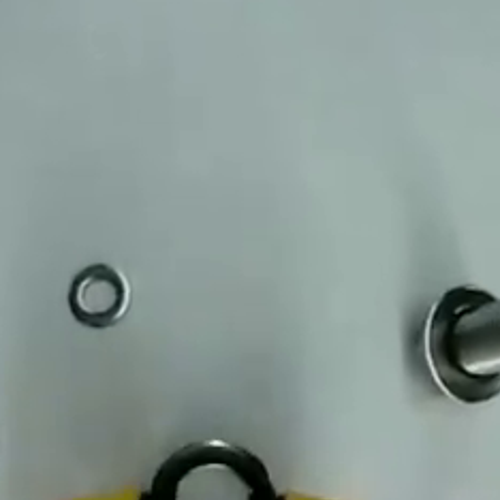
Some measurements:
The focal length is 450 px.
### If a robot mixed up left and right and fetched what it thought was the left one of the base washer near (x=443, y=353) and the large washer near (x=212, y=456) in this image, which would it bring, the large washer near (x=212, y=456) or the base washer near (x=443, y=353)?
the base washer

### Making a two-panel strip of the base washer near (x=443, y=353) and the silver small washer near (x=99, y=293) arranged as they are in the photo, which panel goes on the right, the base washer near (x=443, y=353) or the silver small washer near (x=99, y=293)?
the base washer

### Would cropping away the left half of the photo leave the silver small washer near (x=99, y=293) in it?
no

